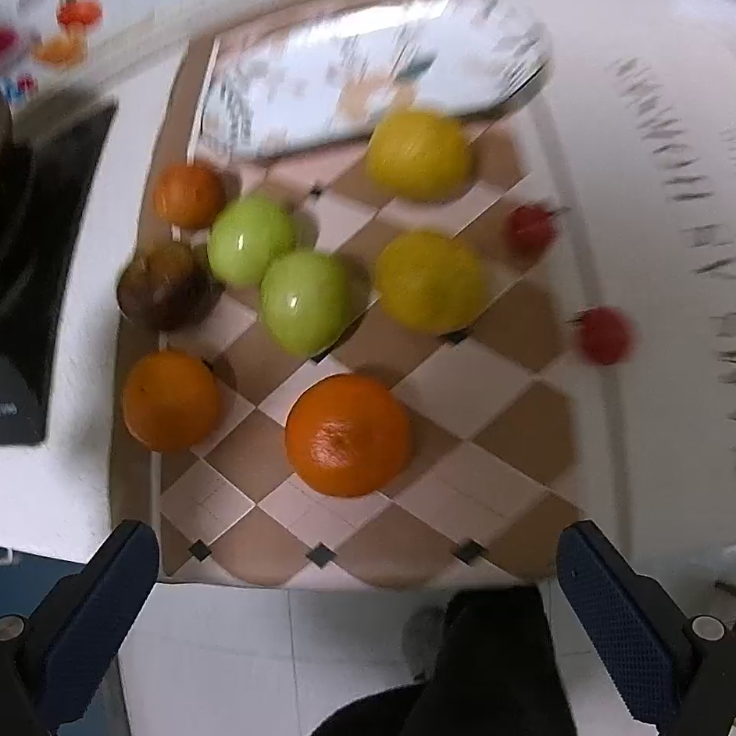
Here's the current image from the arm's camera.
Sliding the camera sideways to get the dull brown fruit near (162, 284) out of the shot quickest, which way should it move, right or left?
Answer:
right
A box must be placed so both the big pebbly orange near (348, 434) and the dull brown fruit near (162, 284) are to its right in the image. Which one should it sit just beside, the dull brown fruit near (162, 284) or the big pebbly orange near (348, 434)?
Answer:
the dull brown fruit
